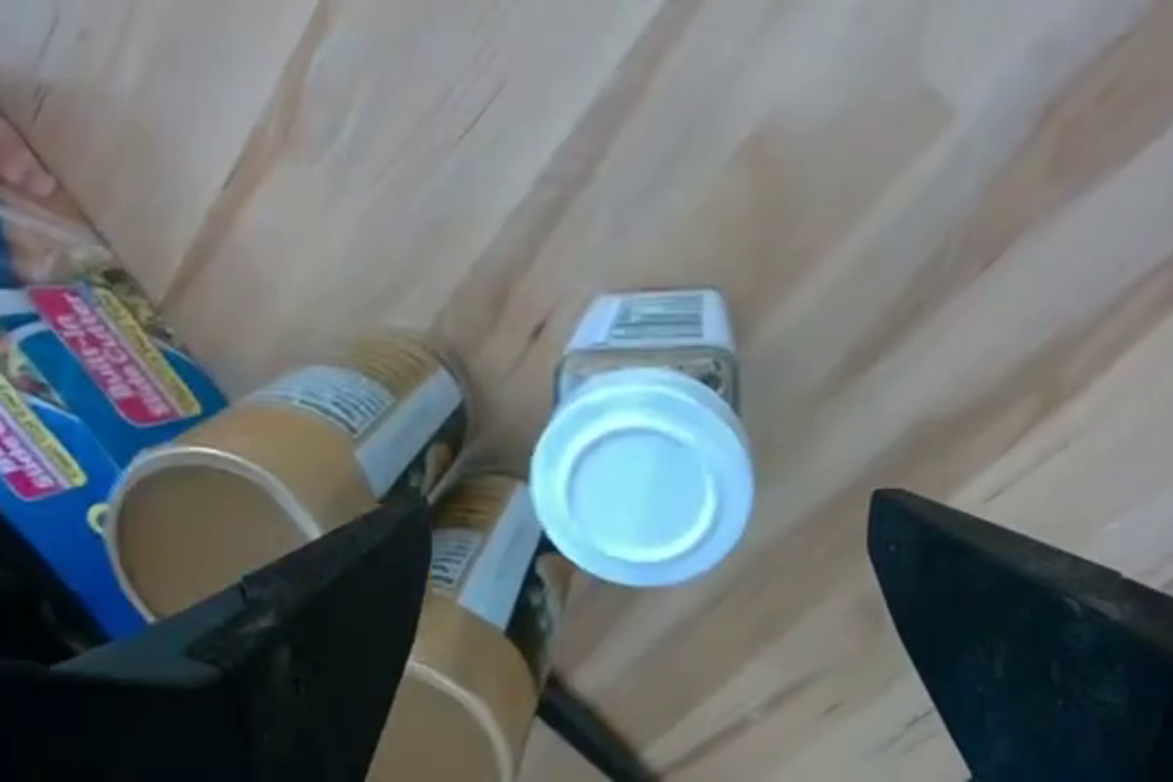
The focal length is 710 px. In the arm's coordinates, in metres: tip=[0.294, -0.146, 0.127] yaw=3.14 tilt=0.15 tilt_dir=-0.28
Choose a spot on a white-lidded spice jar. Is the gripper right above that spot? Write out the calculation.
White-lidded spice jar: at (641, 457)
Spot straight below the gripper: (650, 453)
Error right in the image ≈ -0.001 m
Error up in the image ≈ 0.000 m
Image right, in the arm's axes = (cos(yaw), sin(yaw)) = (cos(3.14), sin(3.14)) = (-1.000, 0.002)
Image up, in the arm's axes = (-sin(yaw), cos(yaw)) = (-0.002, -1.000)
Move = error right × image right + error up × image up = -0.001 × (-1.000, 0.002) + 0.000 × (-0.002, -1.000) = (0.001, 0.000) m
Goal = tip + move = (0.294, -0.146) + (0.001, 0.000) = (0.295, -0.146) m
Distance to move = √(0.001² + 0.000²) = 0.001 m
Lined up (within 0.02 m)? 0.001 < 0.02, so yes
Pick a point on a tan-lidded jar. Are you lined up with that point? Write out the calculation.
Tan-lidded jar: at (342, 437)
Spot straight below the gripper: (650, 453)
Error right in the image ≈ -0.077 m
Error up in the image ≈ -0.010 m, after correcting for the viewing angle (in raw pixels, the point is above the landing spot)
Image right, in the arm's axes = (cos(yaw), sin(yaw)) = (cos(3.14), sin(3.14)) = (-1.000, 0.002)
Image up, in the arm's axes = (-sin(yaw), cos(yaw)) = (-0.002, -1.000)
Move = error right × image right + error up × image up = -0.077 × (-1.000, 0.002) + (-0.010) × (-0.002, -1.000) = (0.077, 0.010) m
Goal = tip + move = (0.294, -0.146) + (0.077, 0.010) = (0.371, -0.136) m
Distance to move = √(0.077² + 0.010²) = 0.078 m
Lined up (within 0.02 m)? 0.078 ≥ 0.02, so no
